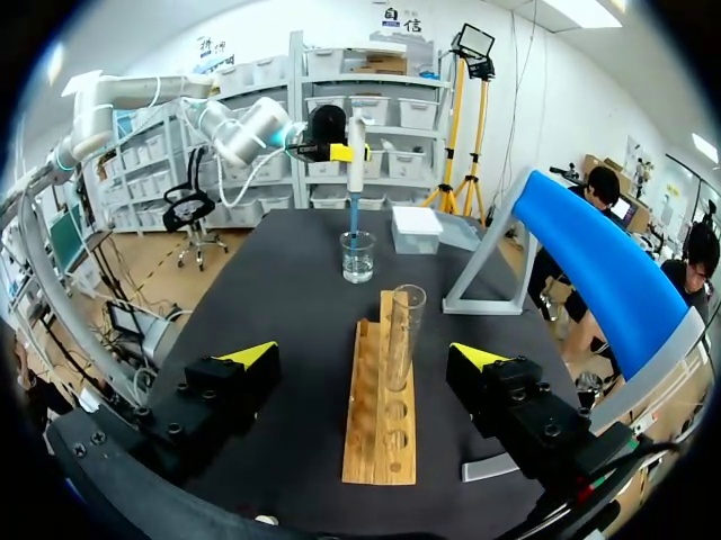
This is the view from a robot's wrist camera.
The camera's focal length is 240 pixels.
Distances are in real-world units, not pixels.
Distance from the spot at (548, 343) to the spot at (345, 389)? approximately 36.4 cm
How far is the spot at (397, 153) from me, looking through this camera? approximately 164.4 cm
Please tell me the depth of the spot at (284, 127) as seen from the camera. approximately 46.9 cm
